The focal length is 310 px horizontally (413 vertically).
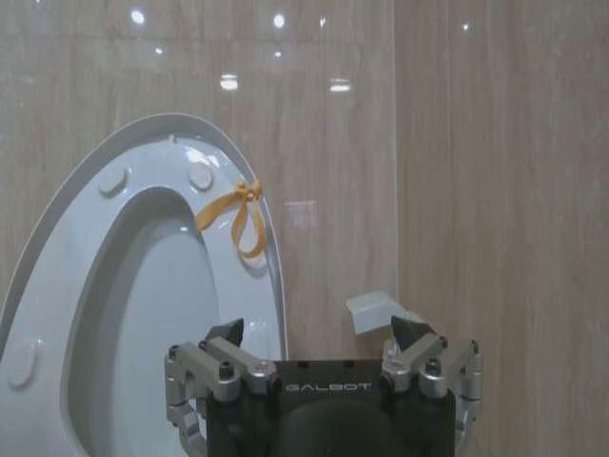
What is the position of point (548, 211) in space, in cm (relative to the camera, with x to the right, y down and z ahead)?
(27.0, -1.7, 33.6)

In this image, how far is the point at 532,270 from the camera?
14.07 inches

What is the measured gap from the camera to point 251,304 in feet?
1.35

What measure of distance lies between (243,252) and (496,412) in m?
0.39

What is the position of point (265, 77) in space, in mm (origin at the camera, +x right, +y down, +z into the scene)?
(-103, -294, 772)

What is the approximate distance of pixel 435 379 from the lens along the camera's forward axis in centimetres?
12.7

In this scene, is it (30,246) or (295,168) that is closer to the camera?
(30,246)

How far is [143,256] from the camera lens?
47.5 cm

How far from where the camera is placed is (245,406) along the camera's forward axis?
123 millimetres

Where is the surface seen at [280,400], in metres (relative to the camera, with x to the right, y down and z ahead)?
(-0.011, 0.052, 0.126)

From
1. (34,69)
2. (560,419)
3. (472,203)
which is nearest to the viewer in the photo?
(560,419)

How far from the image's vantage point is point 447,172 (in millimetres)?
545

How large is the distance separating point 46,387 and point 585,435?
60.6cm

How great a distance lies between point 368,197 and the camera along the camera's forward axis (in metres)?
0.77

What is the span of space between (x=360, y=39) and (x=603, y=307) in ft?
2.25

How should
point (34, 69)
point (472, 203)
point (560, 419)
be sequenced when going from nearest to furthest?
1. point (560, 419)
2. point (472, 203)
3. point (34, 69)

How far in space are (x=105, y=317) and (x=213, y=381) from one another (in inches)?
15.98

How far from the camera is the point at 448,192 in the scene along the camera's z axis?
54.1cm

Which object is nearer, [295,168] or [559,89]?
[559,89]

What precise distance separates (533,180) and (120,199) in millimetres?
544

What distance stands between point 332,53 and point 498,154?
49.9 cm

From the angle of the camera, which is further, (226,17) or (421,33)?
(226,17)

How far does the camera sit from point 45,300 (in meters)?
0.40
